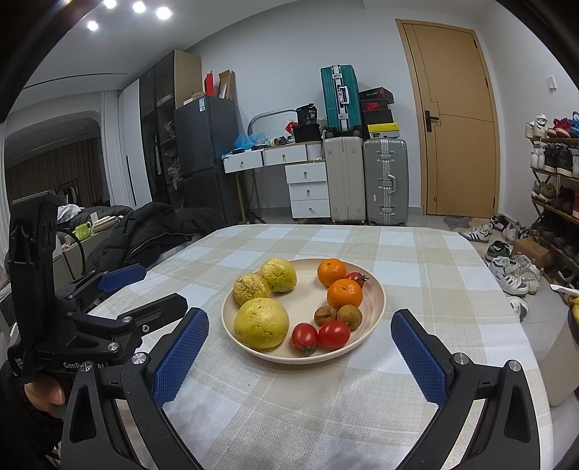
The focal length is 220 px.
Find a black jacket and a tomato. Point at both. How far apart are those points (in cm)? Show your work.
Black jacket: at (155, 227), depth: about 80.9 cm
Tomato: at (334, 333), depth: about 21.7 cm
Difference across the image: about 68.2 cm
Depth difference = 80.9 - 21.7 = 59.2 cm
Straight-line distance = sqrt(difference across the image^2 + depth difference^2) = sqrt(68.2^2 + 59.2^2) = 90.3 cm
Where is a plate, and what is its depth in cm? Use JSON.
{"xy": [302, 300], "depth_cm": 31.8}
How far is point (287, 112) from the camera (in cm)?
214.5
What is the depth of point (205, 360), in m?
0.233
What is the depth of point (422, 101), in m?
1.711
